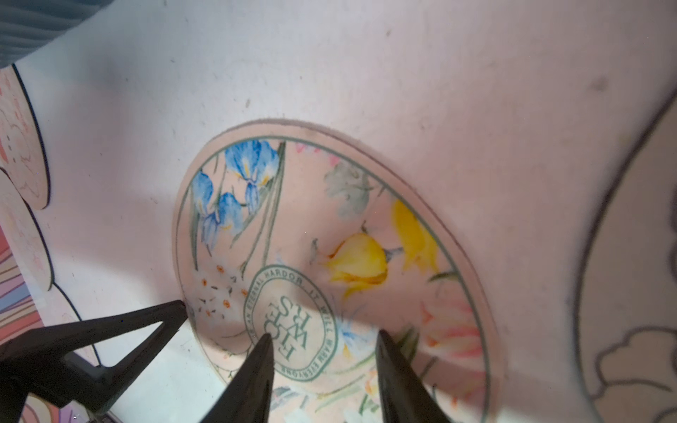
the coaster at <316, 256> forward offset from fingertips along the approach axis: 2.3cm.
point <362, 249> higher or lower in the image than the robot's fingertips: Higher.
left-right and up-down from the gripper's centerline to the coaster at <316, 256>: Left: 0.6cm; up: 2.4cm.
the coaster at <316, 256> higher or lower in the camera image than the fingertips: Higher.
